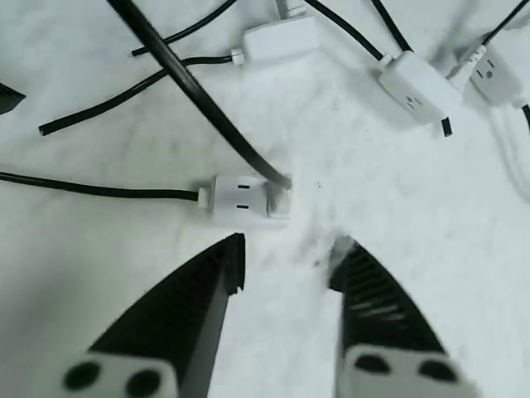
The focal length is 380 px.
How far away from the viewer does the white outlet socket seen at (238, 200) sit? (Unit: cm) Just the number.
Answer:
22.8
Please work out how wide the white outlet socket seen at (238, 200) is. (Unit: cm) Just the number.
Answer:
3.2
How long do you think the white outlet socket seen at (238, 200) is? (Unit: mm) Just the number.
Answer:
55
